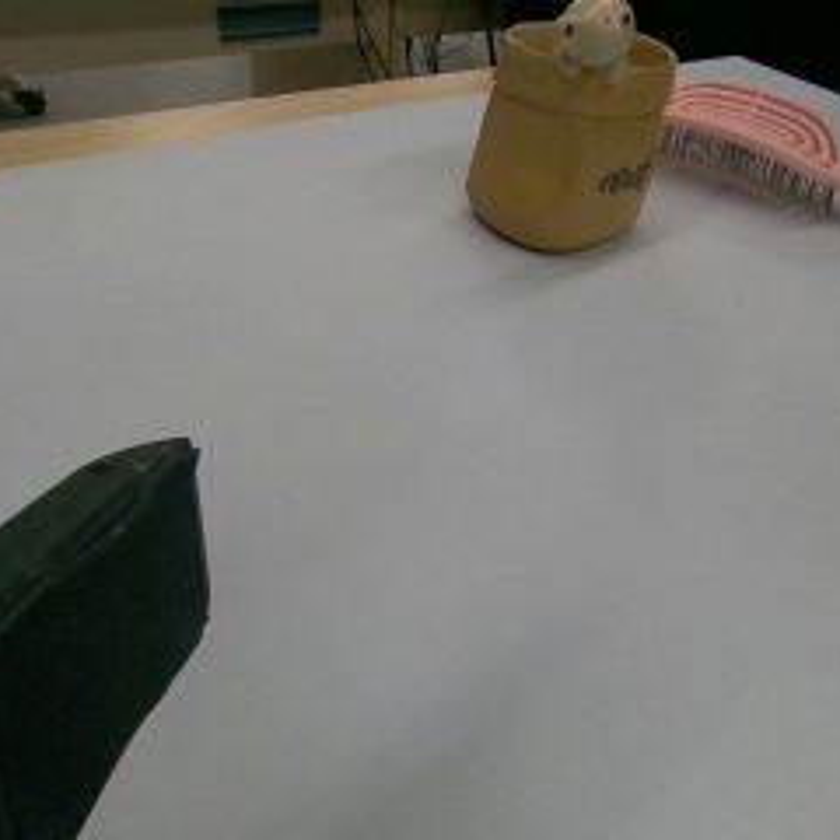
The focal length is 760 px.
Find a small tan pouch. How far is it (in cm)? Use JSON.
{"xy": [568, 134], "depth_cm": 30.0}
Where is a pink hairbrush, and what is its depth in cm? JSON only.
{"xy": [747, 138], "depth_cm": 39.1}
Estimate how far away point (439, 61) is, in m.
1.758
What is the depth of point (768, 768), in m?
0.164
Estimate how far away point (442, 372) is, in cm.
25.9
